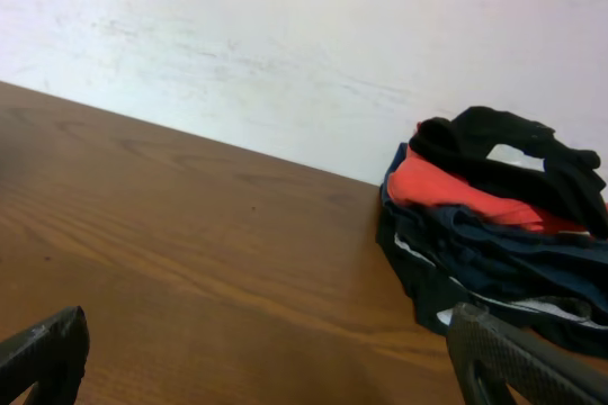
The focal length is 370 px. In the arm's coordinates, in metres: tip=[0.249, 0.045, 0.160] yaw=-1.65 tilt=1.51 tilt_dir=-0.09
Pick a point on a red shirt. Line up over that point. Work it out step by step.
Red shirt: at (461, 192)
Spot straight below the gripper: below the image
Error right in the image ≈ 0.214 m
Error up in the image ≈ 0.267 m
Image right, in the arm's axes = (cos(yaw), sin(yaw)) = (cos(-1.65), sin(-1.65)) = (-0.079, -0.997)
Image up, in the arm's axes = (-sin(yaw), cos(yaw)) = (0.997, -0.079)
Move = error right * image right + error up * image up = 0.214 * (-0.079, -0.997) + 0.267 * (0.997, -0.079) = (0.249, -0.234) m
New position = tip + move = (0.249, 0.045) + (0.249, -0.234) = (0.498, -0.189) m
Length of the move = sqrt(0.249^2 + (-0.234)^2) = 0.342 m
Lined up to begin with (within 0.02 m)? 0.342 >= 0.02, so no
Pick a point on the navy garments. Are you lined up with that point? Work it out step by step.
Navy garments: at (493, 264)
Spot straight below the gripper: below the image
Error right in the image ≈ 0.234 m
Error up in the image ≈ 0.204 m
Image right, in the arm's axes = (cos(yaw), sin(yaw)) = (cos(-1.65), sin(-1.65)) = (-0.079, -0.997)
Image up, in the arm's axes = (-sin(yaw), cos(yaw)) = (0.997, -0.079)
Move = error right * image right + error up * image up = 0.234 * (-0.079, -0.997) + 0.204 * (0.997, -0.079) = (0.185, -0.249) m
New position = tip + move = (0.249, 0.045) + (0.185, -0.249) = (0.434, -0.204) m
Length of the move = sqrt(0.185^2 + (-0.249)^2) = 0.310 m
Lined up (within 0.02 m)? 0.310 >= 0.02, so no
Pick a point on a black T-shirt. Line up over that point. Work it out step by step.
Black T-shirt: at (503, 142)
Spot straight below the gripper: below the image
Error right in the image ≈ 0.261 m
Error up in the image ≈ 0.307 m
Image right, in the arm's axes = (cos(yaw), sin(yaw)) = (cos(-1.65), sin(-1.65)) = (-0.079, -0.997)
Image up, in the arm's axes = (-sin(yaw), cos(yaw)) = (0.997, -0.079)
Move = error right * image right + error up * image up = 0.261 * (-0.079, -0.997) + 0.307 * (0.997, -0.079) = (0.285, -0.284) m
New position = tip + move = (0.249, 0.045) + (0.285, -0.284) = (0.534, -0.239) m
Length of the move = sqrt(0.285^2 + (-0.284)^2) = 0.402 m
Lined up to begin with (within 0.02 m)? 0.402 >= 0.02, so no
